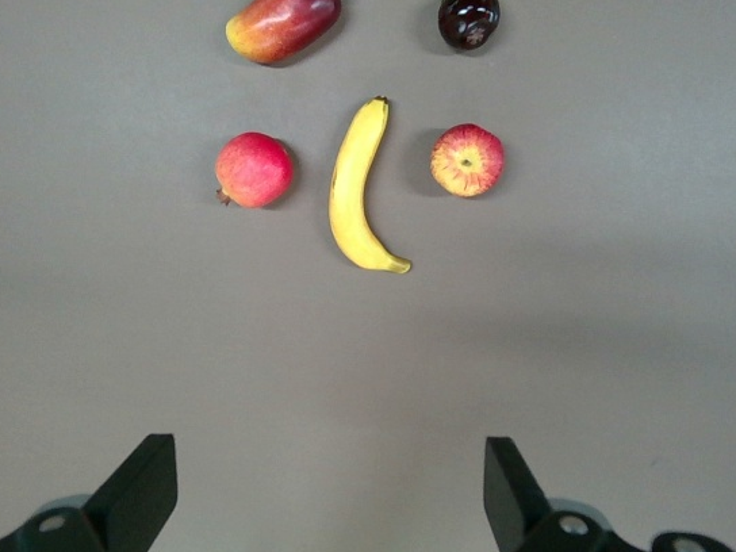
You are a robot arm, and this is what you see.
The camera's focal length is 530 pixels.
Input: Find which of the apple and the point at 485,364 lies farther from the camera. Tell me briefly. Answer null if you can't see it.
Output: I think the point at 485,364.
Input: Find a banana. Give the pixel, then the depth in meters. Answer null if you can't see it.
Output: 356,186, 0.558 meters
